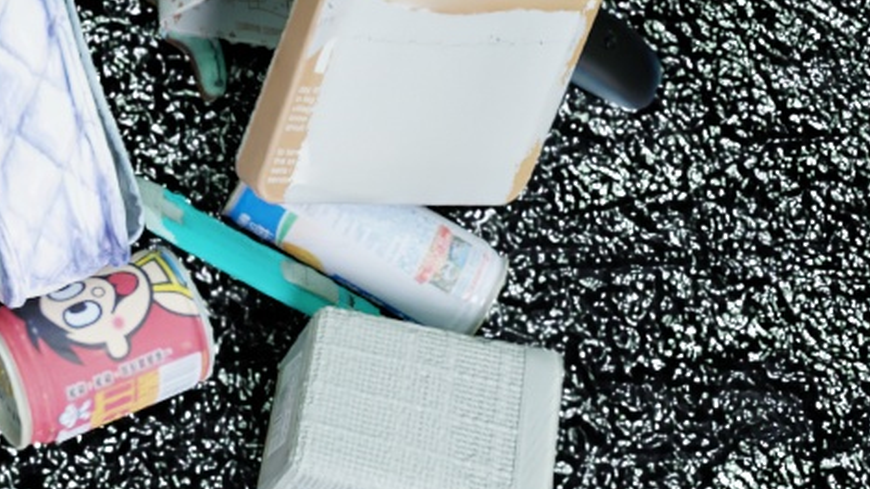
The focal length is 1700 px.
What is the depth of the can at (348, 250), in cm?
83.4
